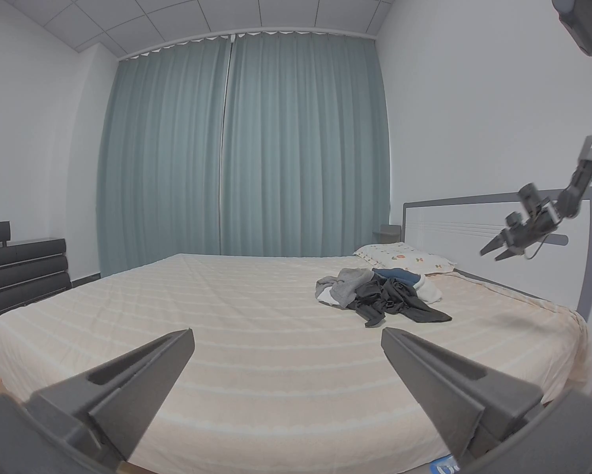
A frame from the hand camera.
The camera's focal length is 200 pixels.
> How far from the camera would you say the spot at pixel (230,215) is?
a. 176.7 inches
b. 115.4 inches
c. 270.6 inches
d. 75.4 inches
d
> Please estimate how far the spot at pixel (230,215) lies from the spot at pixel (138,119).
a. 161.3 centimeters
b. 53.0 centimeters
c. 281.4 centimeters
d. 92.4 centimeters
a
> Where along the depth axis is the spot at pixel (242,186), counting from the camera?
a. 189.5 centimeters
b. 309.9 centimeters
a
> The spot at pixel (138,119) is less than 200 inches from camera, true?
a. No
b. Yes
b
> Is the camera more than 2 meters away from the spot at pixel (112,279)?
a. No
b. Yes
a
